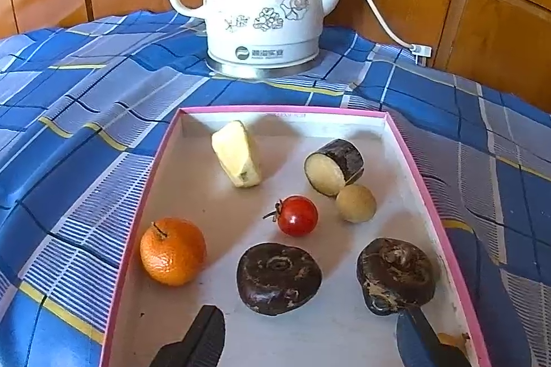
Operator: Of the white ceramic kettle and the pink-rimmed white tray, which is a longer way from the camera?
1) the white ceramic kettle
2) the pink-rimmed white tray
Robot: 1
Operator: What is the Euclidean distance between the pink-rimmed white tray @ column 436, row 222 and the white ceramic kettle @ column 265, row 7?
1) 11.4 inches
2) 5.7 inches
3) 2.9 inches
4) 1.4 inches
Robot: 1
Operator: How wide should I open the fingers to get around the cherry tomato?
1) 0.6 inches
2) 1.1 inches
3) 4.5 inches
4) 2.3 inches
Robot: 2
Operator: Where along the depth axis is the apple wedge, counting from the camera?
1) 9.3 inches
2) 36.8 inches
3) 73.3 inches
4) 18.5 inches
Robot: 1
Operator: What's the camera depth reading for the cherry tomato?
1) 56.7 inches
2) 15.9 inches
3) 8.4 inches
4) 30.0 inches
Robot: 3
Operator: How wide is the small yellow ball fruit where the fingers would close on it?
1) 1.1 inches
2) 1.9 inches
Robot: 1
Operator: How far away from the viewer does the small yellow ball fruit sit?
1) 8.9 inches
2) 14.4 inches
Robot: 1
